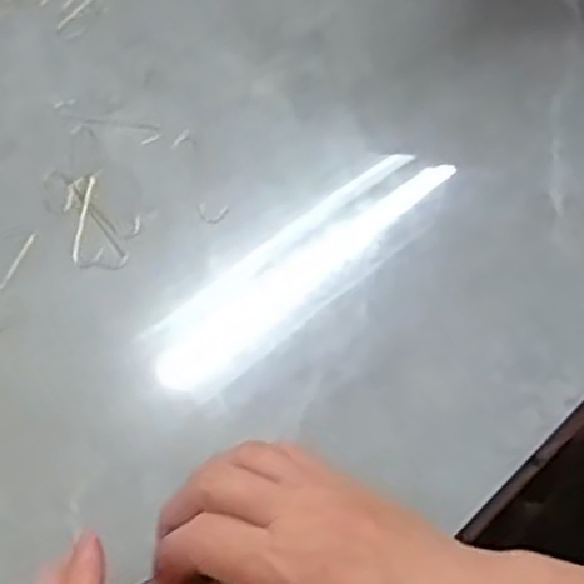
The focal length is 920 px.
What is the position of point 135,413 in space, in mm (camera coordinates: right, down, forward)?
(-72, 56, 434)

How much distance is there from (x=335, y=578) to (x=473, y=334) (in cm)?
16.9

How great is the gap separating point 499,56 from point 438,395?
265 millimetres

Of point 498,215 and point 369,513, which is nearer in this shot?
point 369,513

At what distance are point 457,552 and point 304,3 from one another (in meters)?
0.39

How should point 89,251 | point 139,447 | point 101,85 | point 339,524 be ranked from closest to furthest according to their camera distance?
1. point 339,524
2. point 139,447
3. point 89,251
4. point 101,85

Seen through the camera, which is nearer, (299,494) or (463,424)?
(299,494)

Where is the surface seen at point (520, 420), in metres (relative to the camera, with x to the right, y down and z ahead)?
(0.109, 0.061, 0.436)

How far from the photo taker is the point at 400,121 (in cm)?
54.6

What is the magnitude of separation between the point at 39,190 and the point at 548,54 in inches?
13.09

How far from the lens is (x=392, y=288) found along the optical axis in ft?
1.56

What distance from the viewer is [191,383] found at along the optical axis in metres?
0.45

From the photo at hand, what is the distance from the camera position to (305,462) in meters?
0.39

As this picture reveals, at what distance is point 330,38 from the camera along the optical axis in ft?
1.92

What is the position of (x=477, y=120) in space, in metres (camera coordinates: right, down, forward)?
(0.113, -0.104, 0.555)

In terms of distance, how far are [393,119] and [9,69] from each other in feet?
0.75

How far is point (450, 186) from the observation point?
0.51 metres

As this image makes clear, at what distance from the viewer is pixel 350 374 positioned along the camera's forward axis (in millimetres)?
447

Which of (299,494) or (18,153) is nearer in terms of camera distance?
(299,494)

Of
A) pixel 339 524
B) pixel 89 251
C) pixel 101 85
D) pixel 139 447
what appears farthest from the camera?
pixel 101 85

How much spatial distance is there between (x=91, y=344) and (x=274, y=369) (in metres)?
0.09

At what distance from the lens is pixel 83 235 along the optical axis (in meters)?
0.49

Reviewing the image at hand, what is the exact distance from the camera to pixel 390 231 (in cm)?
49.9
